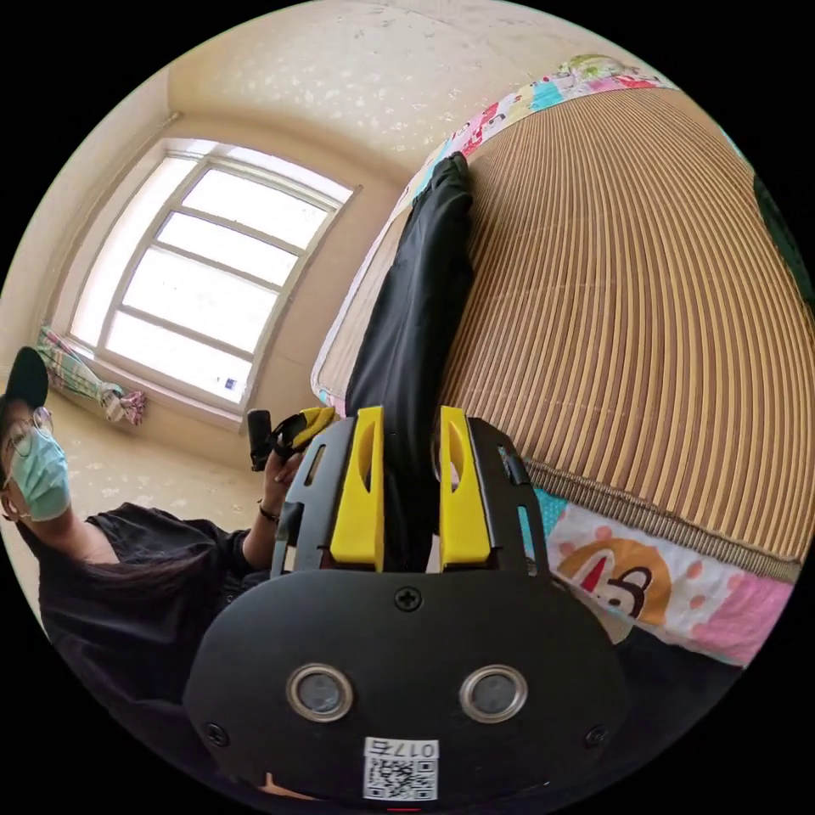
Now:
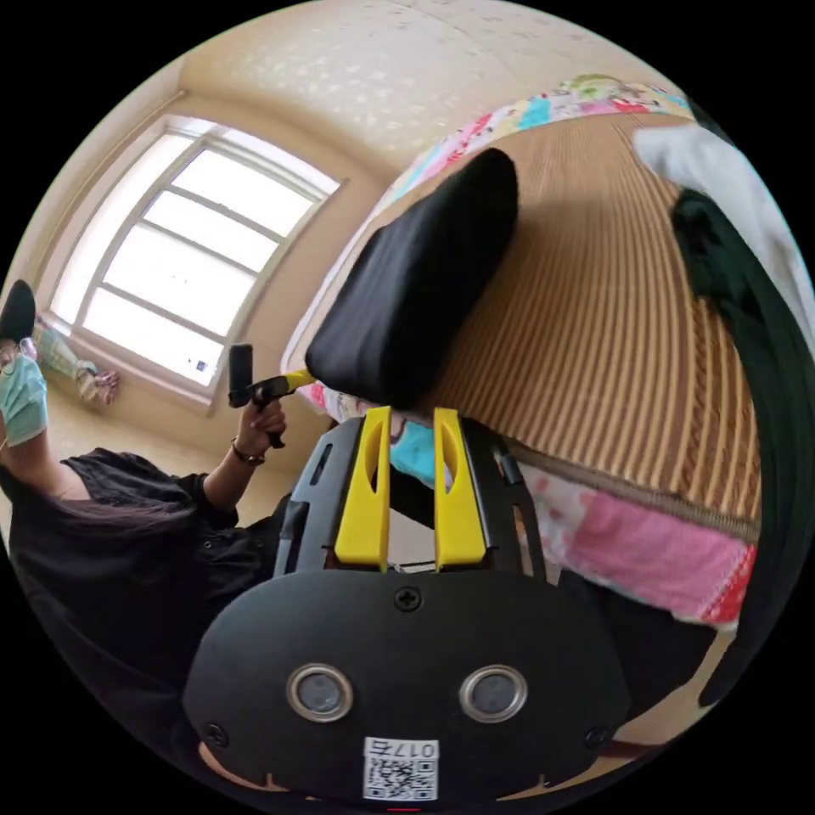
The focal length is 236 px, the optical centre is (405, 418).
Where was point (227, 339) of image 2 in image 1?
[255, 356]
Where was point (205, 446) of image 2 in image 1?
[237, 464]
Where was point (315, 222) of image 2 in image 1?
[332, 231]
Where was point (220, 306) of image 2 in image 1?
[244, 322]
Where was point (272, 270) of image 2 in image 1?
[294, 283]
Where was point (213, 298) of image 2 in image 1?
[237, 315]
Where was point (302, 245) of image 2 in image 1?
[322, 256]
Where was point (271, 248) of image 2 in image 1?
[291, 261]
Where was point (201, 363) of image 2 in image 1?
[230, 381]
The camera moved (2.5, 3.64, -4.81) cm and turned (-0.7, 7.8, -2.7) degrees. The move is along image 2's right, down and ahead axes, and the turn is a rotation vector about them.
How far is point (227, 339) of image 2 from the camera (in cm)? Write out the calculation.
Match in image 1: (255, 356)
Lens distortion: too large to triangulate
Depth ≈ 101.1 cm
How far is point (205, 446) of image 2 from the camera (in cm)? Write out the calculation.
Match in image 1: (237, 464)
Lens distortion: too large to triangulate
Depth ≈ 102.2 cm
